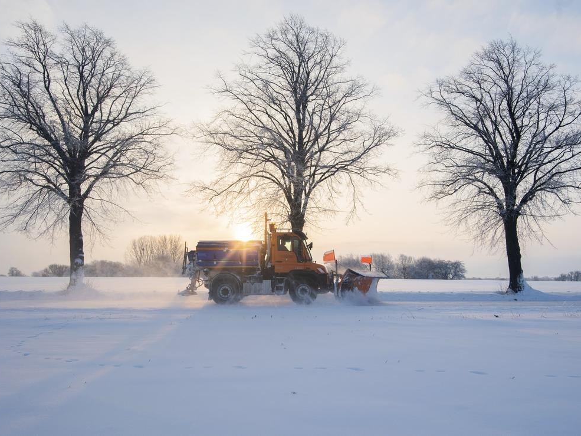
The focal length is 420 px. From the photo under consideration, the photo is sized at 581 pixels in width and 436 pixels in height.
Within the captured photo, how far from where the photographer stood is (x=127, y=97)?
21.5 meters

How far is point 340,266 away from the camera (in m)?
18.6

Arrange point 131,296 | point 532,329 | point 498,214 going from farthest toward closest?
point 498,214, point 131,296, point 532,329

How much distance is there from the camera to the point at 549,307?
50.7 ft

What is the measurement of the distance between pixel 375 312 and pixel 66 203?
1522cm

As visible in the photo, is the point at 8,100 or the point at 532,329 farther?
the point at 8,100

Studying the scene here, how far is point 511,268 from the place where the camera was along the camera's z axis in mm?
21789

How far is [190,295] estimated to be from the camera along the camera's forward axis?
59.0 ft

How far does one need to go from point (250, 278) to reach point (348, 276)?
3.85 metres

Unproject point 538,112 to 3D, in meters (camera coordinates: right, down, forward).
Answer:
(12.99, -5.49, 22.06)

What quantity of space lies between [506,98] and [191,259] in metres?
18.5

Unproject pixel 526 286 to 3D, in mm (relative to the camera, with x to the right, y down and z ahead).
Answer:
(12103, 3511, 21635)

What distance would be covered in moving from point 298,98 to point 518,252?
14.0 meters

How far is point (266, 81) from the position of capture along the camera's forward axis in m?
21.8

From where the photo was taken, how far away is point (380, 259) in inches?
3024

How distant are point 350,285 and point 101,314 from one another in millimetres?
8892

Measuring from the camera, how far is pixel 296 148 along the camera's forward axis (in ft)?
71.3

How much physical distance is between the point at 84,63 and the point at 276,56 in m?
9.71

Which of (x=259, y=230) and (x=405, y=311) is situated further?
(x=259, y=230)

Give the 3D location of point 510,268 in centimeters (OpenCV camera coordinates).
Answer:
(1138, 263, 2182)

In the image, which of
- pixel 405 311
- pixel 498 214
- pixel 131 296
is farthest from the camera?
pixel 498 214

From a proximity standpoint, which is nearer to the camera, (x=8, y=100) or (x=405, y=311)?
(x=405, y=311)

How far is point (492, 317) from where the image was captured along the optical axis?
39.5 ft
